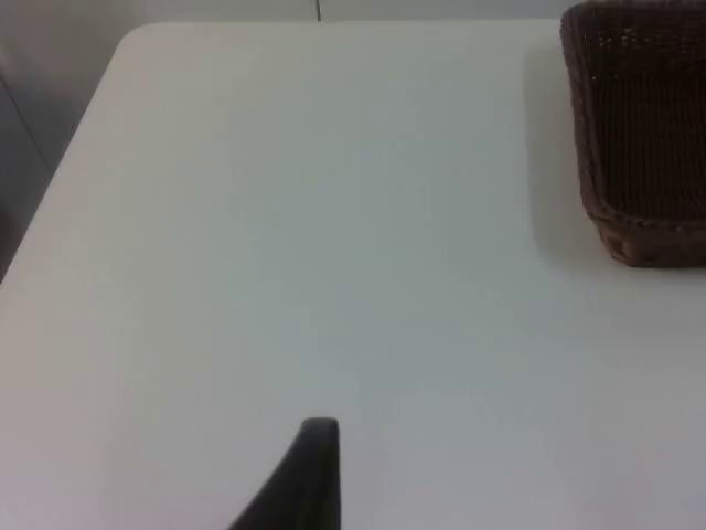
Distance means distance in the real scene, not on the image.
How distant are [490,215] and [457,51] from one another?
241mm

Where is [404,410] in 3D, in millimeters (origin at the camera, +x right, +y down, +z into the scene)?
(31, 87, 442)

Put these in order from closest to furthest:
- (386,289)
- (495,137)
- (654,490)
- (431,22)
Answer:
(654,490)
(386,289)
(495,137)
(431,22)

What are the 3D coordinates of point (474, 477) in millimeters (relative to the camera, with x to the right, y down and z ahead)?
(71, 121, 412)

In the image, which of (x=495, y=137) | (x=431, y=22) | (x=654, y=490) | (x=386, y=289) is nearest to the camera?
(x=654, y=490)

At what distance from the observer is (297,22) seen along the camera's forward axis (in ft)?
2.491

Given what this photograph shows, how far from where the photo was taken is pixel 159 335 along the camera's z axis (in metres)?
0.490

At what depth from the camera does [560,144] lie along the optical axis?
60.6 centimetres

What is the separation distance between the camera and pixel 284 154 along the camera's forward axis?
61.4cm

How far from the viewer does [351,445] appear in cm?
42.8

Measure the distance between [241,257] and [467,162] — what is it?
0.708 feet

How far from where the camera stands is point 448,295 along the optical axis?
50.2cm

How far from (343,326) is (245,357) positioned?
73mm

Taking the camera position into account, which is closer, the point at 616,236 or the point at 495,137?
the point at 616,236

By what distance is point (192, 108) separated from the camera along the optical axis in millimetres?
664

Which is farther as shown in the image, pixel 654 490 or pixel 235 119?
pixel 235 119

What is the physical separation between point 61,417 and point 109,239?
16.2 cm

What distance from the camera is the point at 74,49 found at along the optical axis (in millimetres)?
798

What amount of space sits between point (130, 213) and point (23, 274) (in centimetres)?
9.5

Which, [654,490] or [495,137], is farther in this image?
[495,137]

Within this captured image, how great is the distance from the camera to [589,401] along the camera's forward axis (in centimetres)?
44.1

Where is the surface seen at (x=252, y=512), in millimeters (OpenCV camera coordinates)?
(-17, 39, 112)

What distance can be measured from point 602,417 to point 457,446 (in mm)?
95
